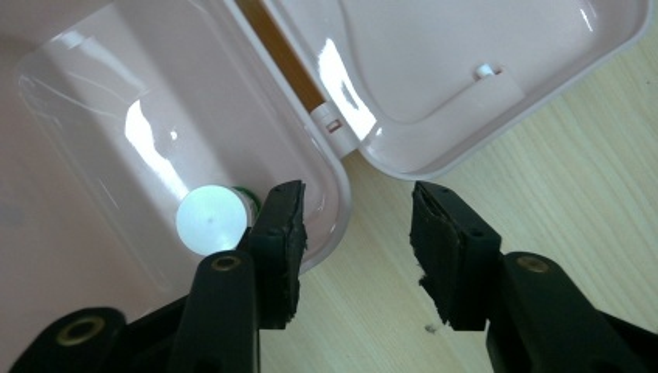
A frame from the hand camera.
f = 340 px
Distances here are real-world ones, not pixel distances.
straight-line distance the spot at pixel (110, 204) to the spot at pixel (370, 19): 21 centimeters.
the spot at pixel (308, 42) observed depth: 14 centimeters.
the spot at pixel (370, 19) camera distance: 15 centimeters.
